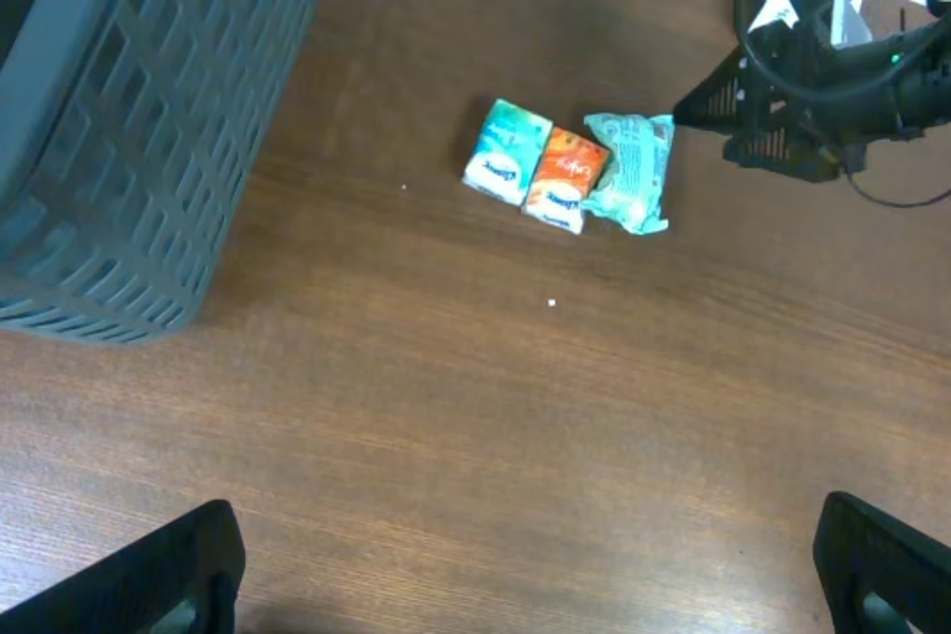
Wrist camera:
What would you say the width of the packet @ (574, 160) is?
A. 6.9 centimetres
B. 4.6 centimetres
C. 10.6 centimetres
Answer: B
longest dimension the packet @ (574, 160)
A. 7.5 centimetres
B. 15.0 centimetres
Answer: A
